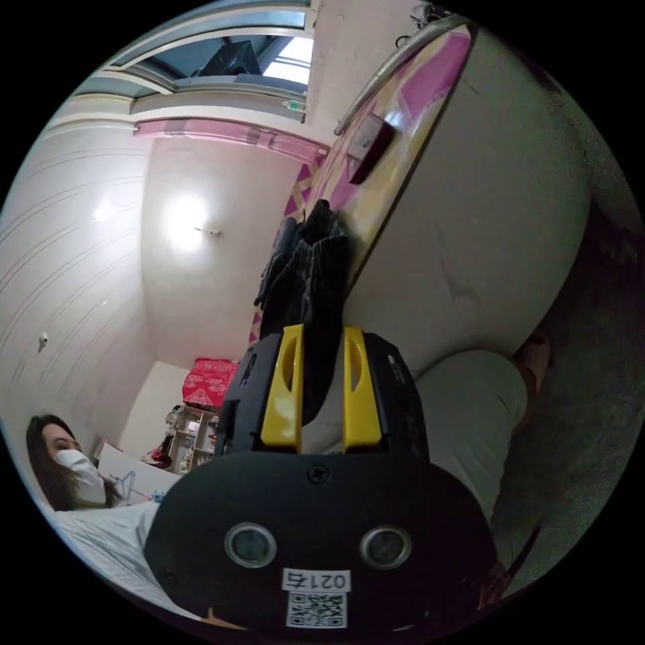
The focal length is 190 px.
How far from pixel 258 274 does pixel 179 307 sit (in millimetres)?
1596

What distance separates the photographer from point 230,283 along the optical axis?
2594mm

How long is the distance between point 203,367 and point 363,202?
4.029 meters

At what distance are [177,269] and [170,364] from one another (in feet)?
7.996

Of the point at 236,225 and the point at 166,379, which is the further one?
the point at 166,379

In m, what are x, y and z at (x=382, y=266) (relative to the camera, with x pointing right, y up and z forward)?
(0.066, 0.069, 0.206)

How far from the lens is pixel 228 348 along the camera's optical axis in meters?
3.354

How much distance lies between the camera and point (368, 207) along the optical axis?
0.200 meters

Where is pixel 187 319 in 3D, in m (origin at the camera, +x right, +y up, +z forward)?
(-2.409, 0.139, 2.866)

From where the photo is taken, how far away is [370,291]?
22.5 centimetres

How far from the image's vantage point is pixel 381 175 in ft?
0.589

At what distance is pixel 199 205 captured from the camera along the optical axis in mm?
1828

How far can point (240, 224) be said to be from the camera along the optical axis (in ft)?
6.905

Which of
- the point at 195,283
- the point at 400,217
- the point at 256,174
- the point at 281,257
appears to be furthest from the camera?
the point at 195,283

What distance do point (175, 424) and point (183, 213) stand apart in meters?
3.368

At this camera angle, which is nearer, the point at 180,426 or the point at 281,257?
the point at 281,257

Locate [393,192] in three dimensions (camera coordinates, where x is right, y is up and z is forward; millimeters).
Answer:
(71, 138, 160)

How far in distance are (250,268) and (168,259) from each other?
1334mm

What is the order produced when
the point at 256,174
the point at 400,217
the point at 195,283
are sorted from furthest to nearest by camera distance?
the point at 195,283 > the point at 256,174 > the point at 400,217

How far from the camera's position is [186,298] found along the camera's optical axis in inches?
103.56

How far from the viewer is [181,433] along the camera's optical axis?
2500mm

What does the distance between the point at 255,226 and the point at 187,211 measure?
0.984m
